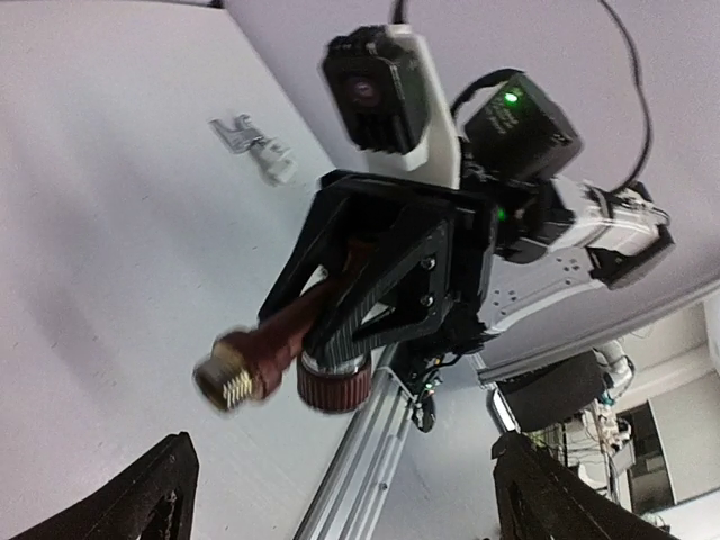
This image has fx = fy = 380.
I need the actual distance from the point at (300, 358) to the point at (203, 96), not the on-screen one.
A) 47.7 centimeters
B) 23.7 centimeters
A) 47.7 centimeters
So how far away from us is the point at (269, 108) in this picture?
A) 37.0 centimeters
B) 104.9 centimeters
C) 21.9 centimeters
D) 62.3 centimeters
D) 62.3 centimeters
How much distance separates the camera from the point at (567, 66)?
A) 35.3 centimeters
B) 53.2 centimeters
B) 53.2 centimeters
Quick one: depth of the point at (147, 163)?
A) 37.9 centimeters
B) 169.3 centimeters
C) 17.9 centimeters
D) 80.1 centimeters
A) 37.9 centimeters
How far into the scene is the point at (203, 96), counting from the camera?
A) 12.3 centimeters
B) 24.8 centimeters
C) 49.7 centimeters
C) 49.7 centimeters
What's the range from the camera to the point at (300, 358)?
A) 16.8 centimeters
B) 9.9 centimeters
A) 16.8 centimeters
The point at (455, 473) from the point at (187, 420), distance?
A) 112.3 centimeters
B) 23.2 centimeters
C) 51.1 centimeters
C) 51.1 centimeters
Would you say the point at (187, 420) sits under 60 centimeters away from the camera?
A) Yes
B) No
A) Yes
